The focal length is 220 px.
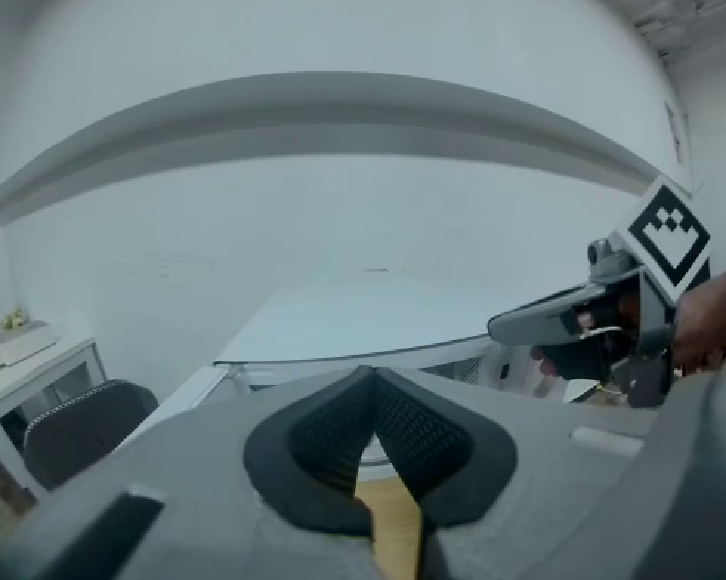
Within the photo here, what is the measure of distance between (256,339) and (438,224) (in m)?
0.597

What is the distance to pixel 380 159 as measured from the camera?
587 millimetres

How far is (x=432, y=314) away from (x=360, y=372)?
0.725 ft

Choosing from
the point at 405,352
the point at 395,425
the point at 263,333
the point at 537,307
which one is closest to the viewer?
the point at 395,425

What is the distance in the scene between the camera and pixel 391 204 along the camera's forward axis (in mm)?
622

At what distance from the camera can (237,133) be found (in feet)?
1.710

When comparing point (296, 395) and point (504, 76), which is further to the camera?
point (504, 76)

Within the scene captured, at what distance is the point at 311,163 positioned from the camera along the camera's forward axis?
57.0 cm

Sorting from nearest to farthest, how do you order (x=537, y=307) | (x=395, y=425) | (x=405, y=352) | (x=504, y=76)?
(x=395, y=425) → (x=537, y=307) → (x=405, y=352) → (x=504, y=76)

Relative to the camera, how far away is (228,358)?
0.698 feet

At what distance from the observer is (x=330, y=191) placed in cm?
59.5

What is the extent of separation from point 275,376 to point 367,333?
4.35 inches

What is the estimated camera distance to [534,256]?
719 millimetres

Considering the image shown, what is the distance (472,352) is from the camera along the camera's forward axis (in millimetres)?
241

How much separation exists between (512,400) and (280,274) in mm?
640

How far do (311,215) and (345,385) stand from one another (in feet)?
1.928

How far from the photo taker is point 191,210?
55.9 centimetres

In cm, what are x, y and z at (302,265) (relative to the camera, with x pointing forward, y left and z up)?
(63.4, 17.6, 6.9)

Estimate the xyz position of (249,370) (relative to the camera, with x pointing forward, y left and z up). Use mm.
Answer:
(216, 117, -85)

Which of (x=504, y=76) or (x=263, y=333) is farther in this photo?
(x=504, y=76)

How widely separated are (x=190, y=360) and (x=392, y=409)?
2.806ft

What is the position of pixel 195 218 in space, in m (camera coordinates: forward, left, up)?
(0.566, 0.509, 0.203)

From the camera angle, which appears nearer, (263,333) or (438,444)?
(438,444)
